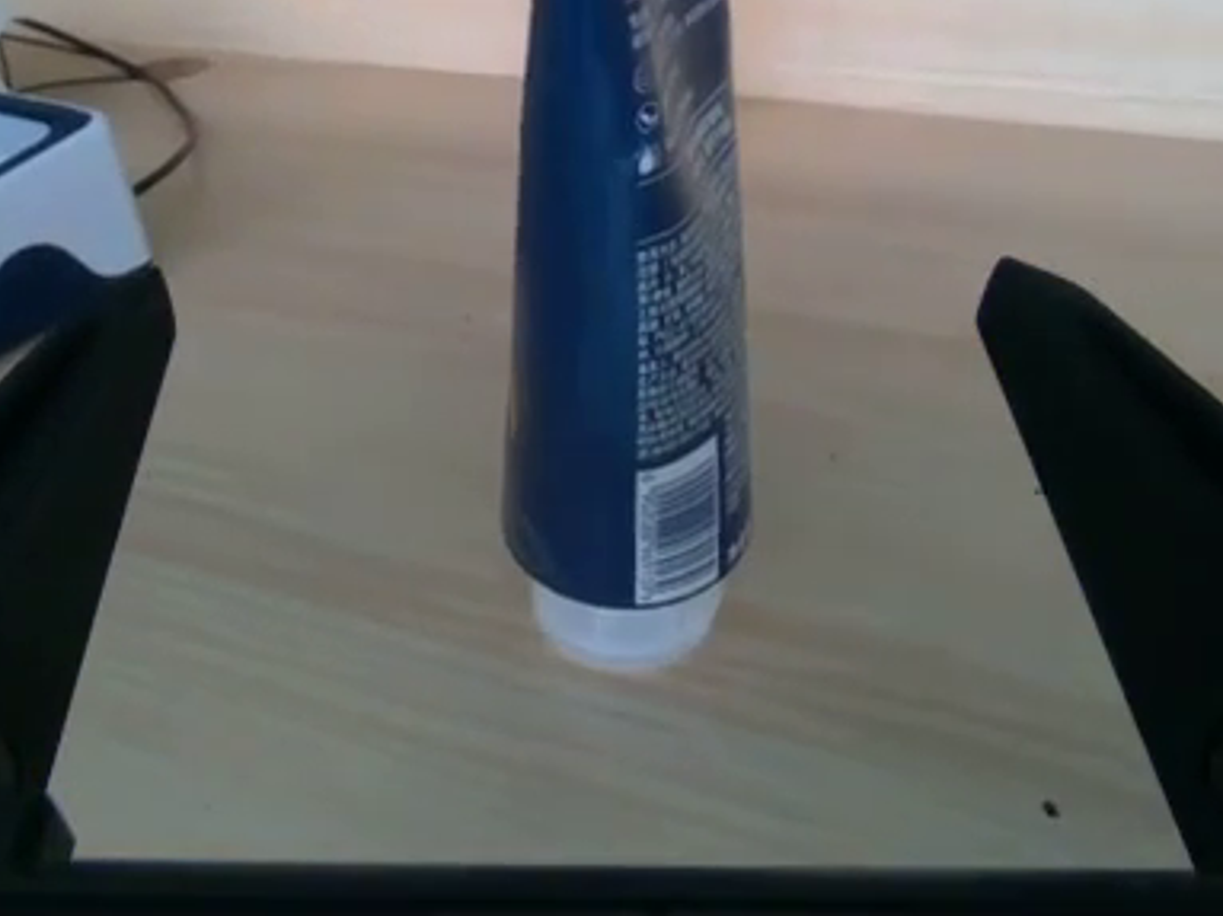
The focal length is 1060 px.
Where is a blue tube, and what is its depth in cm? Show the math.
Position in the image: (630, 215)
Opposite edges: (518, 218), (742, 218)
Size in pixels = 742 - 518 = 224 px
Actual size ≈ 4.2 cm
Distance from the camera = focal length * actual size / size in pixels = 1060 * 4.2 / 224 = 19.9 cm
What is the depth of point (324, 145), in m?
0.561
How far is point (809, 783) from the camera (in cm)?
23.8
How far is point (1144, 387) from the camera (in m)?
0.097
